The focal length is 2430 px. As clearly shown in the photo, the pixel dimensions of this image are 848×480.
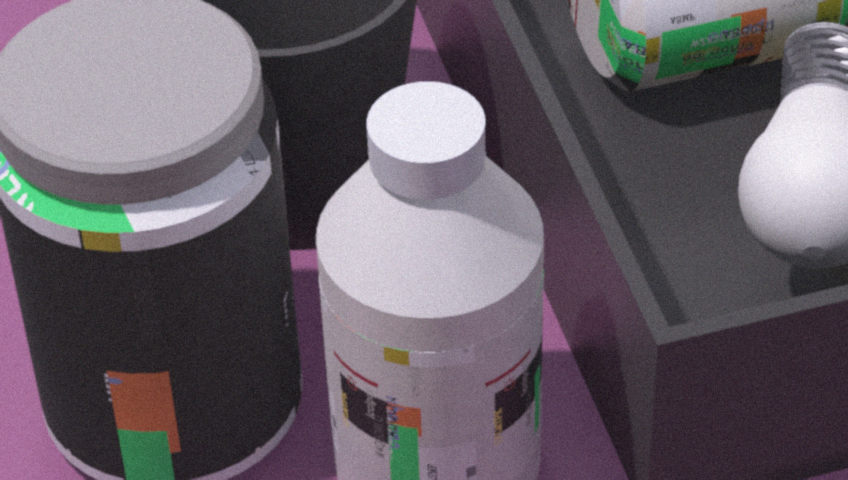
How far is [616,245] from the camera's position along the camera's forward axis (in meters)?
0.67

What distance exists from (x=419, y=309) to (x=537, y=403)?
0.235 feet

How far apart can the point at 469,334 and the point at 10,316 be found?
0.614 feet

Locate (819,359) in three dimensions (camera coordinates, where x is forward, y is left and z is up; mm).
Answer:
(665, -108, -33)

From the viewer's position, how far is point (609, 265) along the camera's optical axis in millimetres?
671

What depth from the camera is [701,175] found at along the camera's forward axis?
0.79 metres

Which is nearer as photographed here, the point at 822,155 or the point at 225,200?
the point at 225,200

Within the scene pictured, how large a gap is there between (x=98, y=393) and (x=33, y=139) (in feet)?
0.29

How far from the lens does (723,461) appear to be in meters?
0.69

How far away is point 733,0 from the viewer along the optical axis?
0.77 metres

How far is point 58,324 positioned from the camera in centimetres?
65.7

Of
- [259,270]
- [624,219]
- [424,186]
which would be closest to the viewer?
[424,186]

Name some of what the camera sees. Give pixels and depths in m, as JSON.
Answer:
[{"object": "bottle", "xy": [432, 301], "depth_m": 0.624}, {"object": "bulb", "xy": [804, 155], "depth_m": 0.696}]

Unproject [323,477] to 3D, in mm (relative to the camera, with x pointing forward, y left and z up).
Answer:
(708, 29, -69)

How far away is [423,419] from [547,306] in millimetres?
109

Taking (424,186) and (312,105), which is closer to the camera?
(424,186)

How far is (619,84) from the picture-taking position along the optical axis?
797 millimetres

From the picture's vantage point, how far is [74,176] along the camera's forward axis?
0.61m
